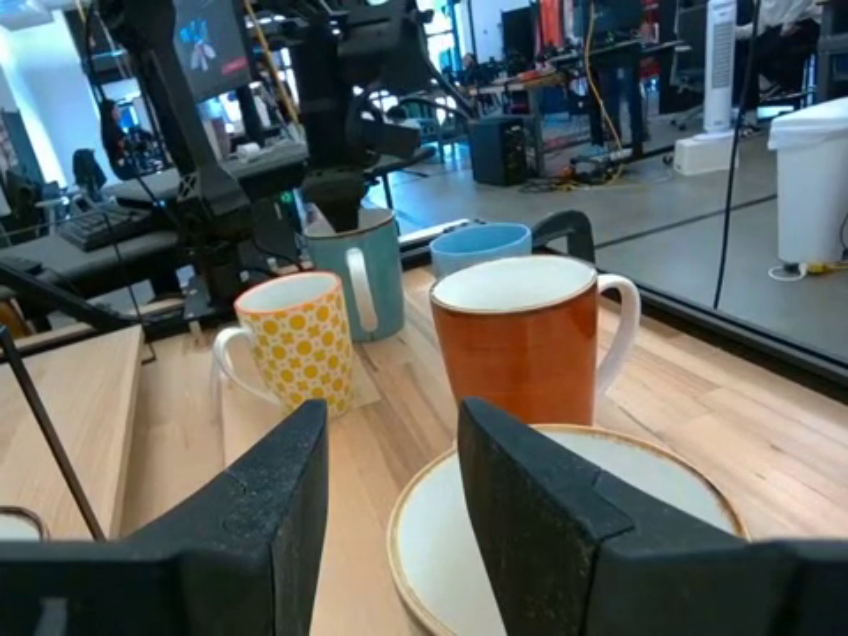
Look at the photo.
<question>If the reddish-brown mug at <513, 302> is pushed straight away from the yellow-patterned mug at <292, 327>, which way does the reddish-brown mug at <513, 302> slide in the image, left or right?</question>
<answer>right</answer>
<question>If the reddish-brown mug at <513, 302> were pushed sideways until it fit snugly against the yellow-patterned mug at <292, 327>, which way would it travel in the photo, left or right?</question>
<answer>left</answer>
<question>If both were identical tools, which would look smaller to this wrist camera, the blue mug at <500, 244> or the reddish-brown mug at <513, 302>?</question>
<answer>the blue mug</answer>
